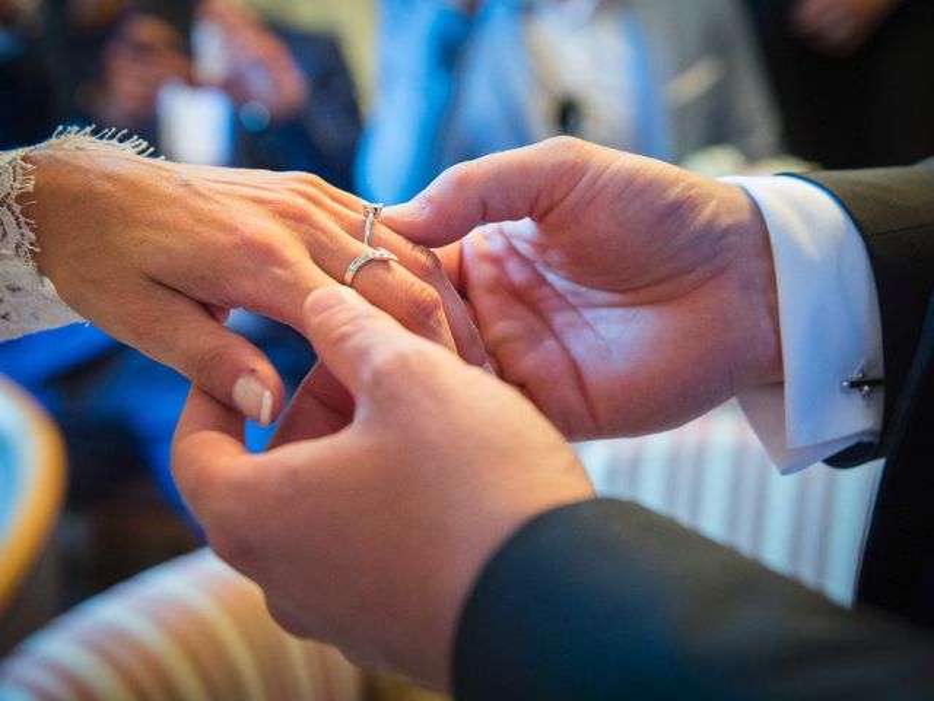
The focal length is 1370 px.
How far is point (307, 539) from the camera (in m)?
0.322
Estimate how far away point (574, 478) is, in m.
0.312
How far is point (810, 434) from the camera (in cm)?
43.8
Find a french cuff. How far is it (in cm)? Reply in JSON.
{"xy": [816, 329], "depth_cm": 43.6}
